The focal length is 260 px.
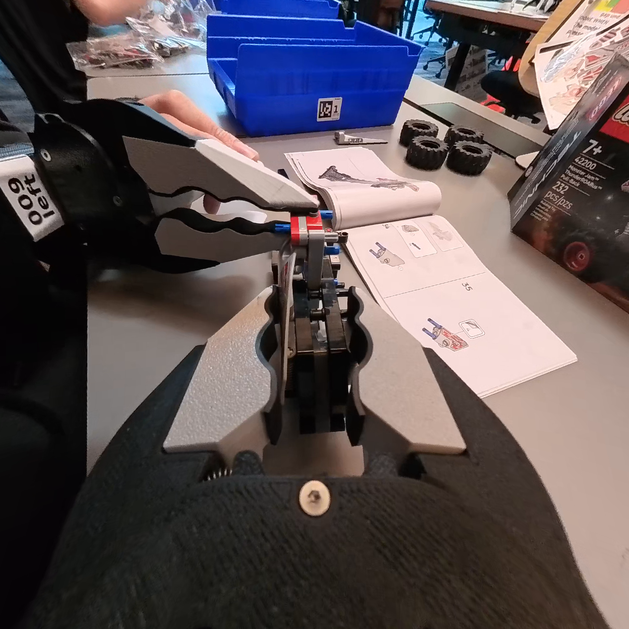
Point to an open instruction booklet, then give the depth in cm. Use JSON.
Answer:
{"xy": [442, 299], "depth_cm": 23.3}

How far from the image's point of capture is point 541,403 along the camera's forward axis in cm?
18.3

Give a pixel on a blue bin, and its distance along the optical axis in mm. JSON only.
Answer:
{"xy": [306, 78], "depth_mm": 365}

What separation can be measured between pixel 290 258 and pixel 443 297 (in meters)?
0.161

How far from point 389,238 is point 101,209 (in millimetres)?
237

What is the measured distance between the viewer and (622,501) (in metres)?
0.151

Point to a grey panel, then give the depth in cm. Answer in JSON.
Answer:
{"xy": [314, 253], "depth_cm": 13.4}

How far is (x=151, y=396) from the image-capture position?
74 millimetres

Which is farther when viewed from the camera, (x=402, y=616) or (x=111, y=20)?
(x=111, y=20)

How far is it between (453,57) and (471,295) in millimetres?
2872

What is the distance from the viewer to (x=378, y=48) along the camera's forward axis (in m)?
0.369

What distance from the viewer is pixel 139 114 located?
0.125m

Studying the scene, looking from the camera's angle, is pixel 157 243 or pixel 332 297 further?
pixel 157 243

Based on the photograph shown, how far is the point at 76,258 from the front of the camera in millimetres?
238

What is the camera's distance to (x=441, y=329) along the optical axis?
214 mm

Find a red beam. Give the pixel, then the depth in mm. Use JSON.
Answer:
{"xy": [295, 231], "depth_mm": 131}

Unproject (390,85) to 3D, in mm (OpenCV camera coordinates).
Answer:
(120, -362, 418)

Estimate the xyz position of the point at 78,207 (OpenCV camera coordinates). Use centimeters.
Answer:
(-14.5, -6.5, 16.2)

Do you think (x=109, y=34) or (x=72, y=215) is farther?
(x=109, y=34)

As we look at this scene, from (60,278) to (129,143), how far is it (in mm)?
157

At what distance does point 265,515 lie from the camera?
0.047 meters

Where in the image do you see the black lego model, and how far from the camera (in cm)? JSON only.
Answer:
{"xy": [320, 354], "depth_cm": 12.4}
